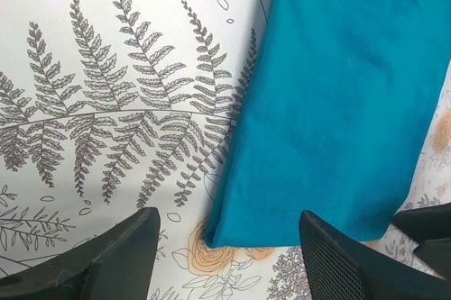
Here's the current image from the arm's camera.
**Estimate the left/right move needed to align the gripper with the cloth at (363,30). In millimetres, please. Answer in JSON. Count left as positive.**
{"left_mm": -82}

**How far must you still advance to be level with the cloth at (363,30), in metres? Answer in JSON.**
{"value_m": 0.123}

